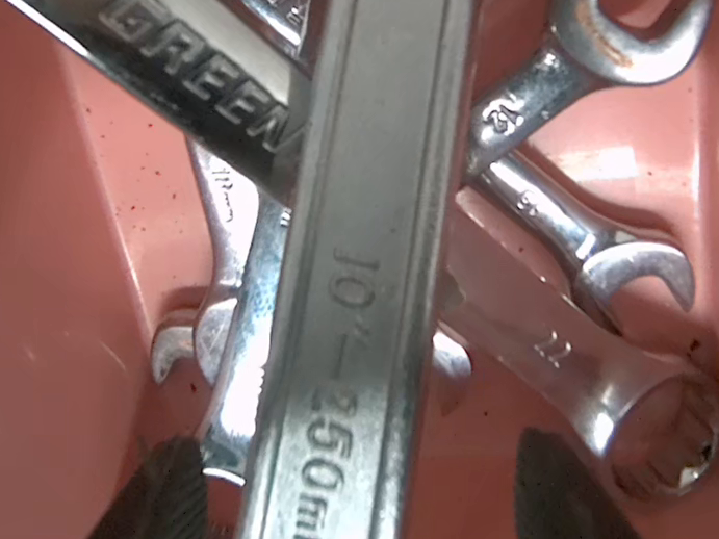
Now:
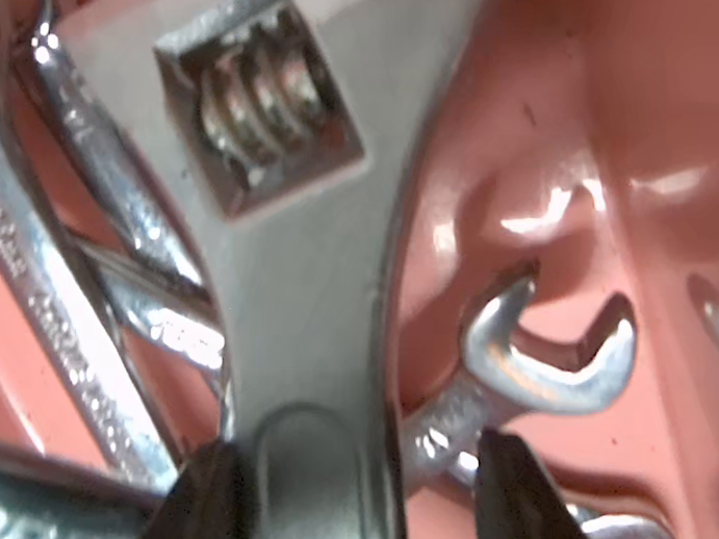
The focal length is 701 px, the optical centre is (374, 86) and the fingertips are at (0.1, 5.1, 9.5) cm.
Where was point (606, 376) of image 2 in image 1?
[677, 48]
